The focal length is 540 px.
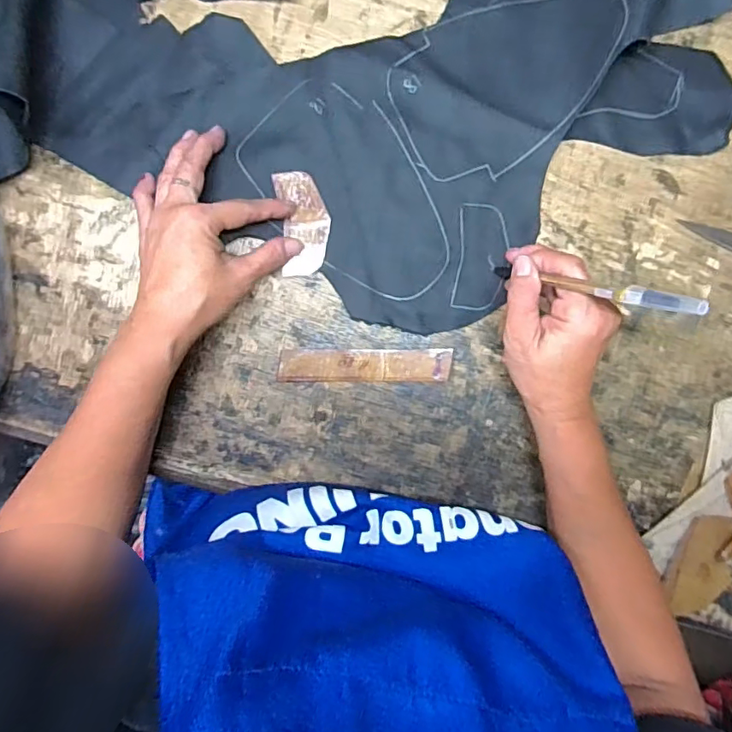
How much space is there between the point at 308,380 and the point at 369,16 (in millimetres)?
261

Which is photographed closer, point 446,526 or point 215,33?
point 446,526

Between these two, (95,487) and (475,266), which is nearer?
(95,487)

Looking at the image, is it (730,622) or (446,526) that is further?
(730,622)

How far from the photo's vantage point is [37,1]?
351mm

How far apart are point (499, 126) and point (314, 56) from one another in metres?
0.140

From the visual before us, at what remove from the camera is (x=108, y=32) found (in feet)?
1.215

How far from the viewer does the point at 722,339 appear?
40.2 centimetres

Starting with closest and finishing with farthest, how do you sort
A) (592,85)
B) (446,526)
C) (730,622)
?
1. (446,526)
2. (592,85)
3. (730,622)

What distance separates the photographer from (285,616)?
245mm

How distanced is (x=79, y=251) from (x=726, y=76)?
0.480m

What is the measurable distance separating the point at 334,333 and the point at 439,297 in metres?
0.080

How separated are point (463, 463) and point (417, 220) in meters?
0.183

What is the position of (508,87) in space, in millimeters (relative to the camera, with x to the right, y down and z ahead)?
(99, -194, 376)

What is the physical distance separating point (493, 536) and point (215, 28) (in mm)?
388

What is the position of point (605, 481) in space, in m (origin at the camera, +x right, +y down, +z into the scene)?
(0.159, 0.077, 0.359)

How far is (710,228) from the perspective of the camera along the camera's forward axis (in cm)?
39.7

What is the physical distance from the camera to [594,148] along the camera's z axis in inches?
15.32

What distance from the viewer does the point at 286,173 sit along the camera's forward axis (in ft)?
1.253

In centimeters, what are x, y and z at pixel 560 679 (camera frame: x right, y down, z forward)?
(8.9, 14.4, 24.8)

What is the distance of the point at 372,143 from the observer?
38.2 centimetres

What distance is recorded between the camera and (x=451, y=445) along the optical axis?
40.5cm

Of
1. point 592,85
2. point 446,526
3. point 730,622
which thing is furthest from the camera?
point 730,622
